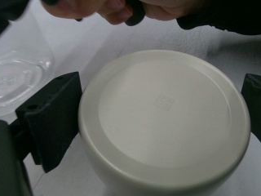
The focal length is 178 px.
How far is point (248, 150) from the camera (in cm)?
15.4
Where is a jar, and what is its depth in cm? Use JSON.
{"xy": [10, 77], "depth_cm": 19.4}
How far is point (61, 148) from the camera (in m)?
0.071
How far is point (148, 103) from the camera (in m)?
0.077
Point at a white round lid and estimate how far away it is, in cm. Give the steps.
Pixel: (162, 118)
Opposite edges: (78, 122), (249, 122)
Apparent span = 249 - 78 = 171 px
Physical span ≈ 7.0 cm
Distance from the camera = focal length * physical span / apparent span = 178 * 7.0 / 171 = 7.3 cm
